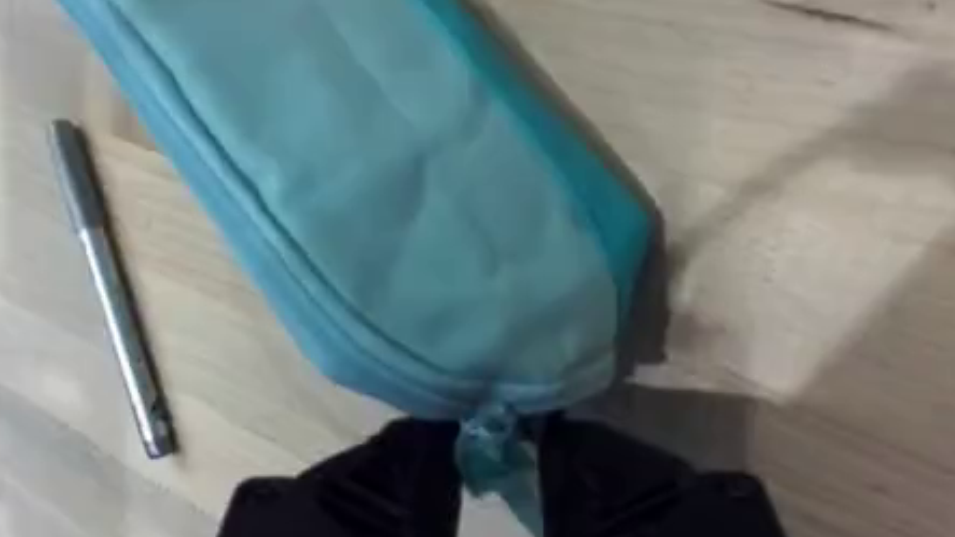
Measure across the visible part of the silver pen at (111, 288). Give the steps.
True span ≈ 14.0 cm
Opposite edges: (60, 122), (163, 456)
Span in pixels = √((163 - 60)² + (456 - 122)²) = 350 px
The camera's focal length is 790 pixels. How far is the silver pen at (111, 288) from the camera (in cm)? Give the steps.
Distance = focal length · true span / span in pixels = 790 · 14.0 / 350 = 31.6 cm
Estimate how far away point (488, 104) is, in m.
0.192
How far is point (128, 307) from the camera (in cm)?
32.7
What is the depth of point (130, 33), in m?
0.162
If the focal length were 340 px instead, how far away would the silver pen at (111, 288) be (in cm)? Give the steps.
Distance = focal length · true span / span in pixels = 340 · 14.0 / 350 = 13.6 cm
